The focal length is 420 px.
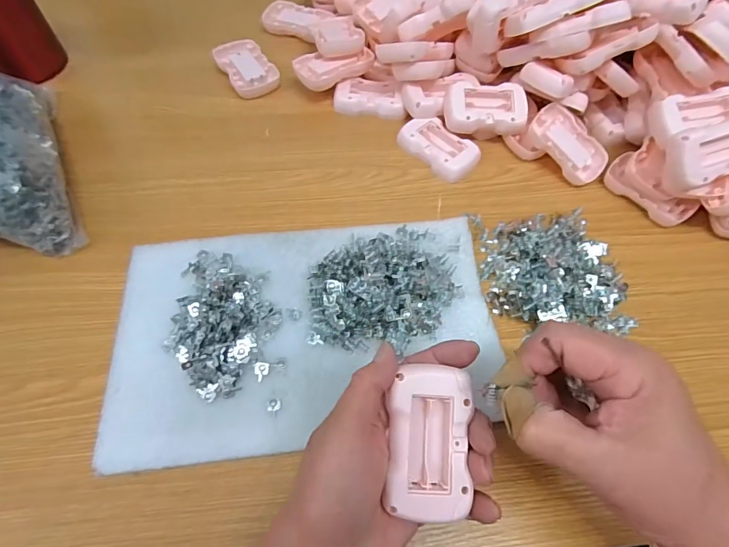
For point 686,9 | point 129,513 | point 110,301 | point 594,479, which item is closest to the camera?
point 594,479

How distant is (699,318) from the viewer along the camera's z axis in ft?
1.265

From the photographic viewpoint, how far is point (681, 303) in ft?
1.286

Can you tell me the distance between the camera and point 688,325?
0.379 meters

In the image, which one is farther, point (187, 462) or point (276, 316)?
point (276, 316)

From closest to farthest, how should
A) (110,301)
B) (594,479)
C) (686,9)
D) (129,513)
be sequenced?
(594,479) < (129,513) < (110,301) < (686,9)

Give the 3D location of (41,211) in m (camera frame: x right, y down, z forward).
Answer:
(-0.273, -0.053, 0.353)

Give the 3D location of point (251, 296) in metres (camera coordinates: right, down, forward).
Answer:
(-0.095, 0.020, 0.348)

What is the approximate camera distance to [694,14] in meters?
0.405

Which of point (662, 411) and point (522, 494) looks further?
point (522, 494)

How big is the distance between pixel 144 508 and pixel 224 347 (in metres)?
0.117

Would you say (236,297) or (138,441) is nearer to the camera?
(138,441)

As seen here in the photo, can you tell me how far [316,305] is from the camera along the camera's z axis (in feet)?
1.105

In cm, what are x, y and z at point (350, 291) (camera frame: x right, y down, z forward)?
(-1.1, 1.4, 33.0)

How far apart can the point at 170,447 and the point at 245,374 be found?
69 mm

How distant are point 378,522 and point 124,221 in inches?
13.63

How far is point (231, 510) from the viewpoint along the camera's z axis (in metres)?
0.282

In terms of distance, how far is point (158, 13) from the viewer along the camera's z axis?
0.608m

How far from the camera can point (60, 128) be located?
45.4 centimetres

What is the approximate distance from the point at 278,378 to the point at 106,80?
439 millimetres

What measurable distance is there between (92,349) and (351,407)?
242 millimetres

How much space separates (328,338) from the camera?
13.12 inches

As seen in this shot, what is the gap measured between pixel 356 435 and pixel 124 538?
18.4 centimetres
